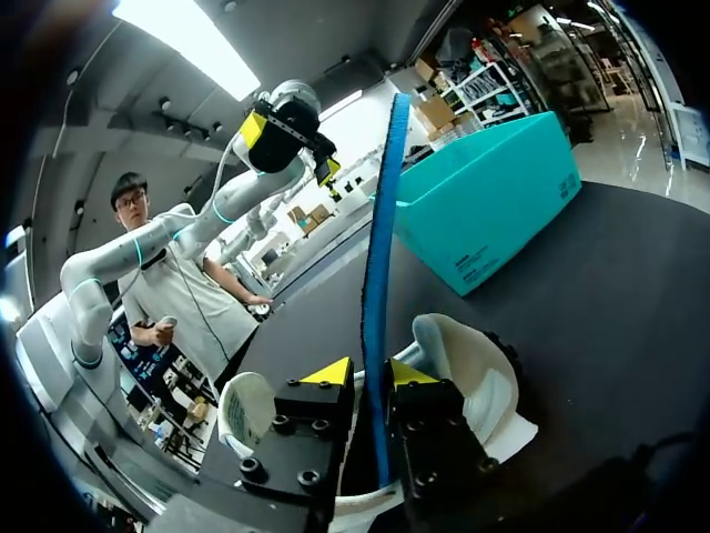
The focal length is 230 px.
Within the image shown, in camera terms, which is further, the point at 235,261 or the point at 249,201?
the point at 235,261

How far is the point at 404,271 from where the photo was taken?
45.6 cm

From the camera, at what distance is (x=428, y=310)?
31.2 centimetres

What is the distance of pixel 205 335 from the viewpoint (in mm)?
759

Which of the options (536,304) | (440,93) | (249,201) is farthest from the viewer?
(440,93)

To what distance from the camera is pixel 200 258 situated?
869 mm

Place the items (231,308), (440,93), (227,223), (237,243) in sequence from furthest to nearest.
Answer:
(440,93) > (237,243) > (231,308) > (227,223)

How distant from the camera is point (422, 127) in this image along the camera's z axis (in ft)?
12.66

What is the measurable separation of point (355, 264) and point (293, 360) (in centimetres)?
34.1

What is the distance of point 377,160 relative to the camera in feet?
11.86

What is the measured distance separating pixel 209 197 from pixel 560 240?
562.9 centimetres

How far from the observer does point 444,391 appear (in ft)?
0.25

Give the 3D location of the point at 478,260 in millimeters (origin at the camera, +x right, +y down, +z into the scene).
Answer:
(134, -16, 267)

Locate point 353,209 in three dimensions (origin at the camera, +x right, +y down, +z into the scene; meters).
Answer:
(-0.146, -0.547, 1.934)

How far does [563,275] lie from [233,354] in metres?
1.06

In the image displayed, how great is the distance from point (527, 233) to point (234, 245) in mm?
1927

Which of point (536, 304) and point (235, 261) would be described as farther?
point (235, 261)

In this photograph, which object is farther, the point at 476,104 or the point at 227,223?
the point at 476,104

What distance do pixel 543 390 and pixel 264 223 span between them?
188.7 cm

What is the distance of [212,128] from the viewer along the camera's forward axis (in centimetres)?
267.1

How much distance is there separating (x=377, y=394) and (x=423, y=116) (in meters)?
2.78

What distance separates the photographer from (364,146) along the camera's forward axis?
4088 mm

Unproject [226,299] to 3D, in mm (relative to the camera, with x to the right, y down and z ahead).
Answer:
(-632, 113, 884)
